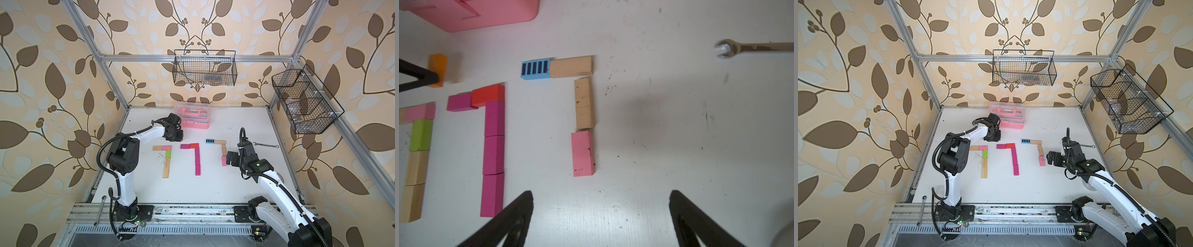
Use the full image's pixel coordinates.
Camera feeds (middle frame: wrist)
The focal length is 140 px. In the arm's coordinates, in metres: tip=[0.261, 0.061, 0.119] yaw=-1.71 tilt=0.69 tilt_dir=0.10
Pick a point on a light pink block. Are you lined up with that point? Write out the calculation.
Light pink block: at (583, 153)
Going straight down, the gripper lands at: (614, 174)
Offset right in the image ≈ -0.044 m
Offset up in the image ≈ 0.028 m
Image right, in the arm's axes = (cos(yaw), sin(yaw)) = (cos(-1.71), sin(-1.71)) = (-0.139, -0.990)
Image up, in the arm's axes = (-sin(yaw), cos(yaw)) = (0.990, -0.139)
Move = offset right × image right + offset up × image up = -0.044 × (-0.139, -0.990) + 0.028 × (0.990, -0.139) = (0.034, 0.040) m
Goal = tip + move = (0.261, 0.061) + (0.034, 0.040) = (0.295, 0.101) m
Distance to move = √(0.034² + 0.040²) = 0.052 m
Lined up (within 0.02 m)? 0.052 ≥ 0.02, so no
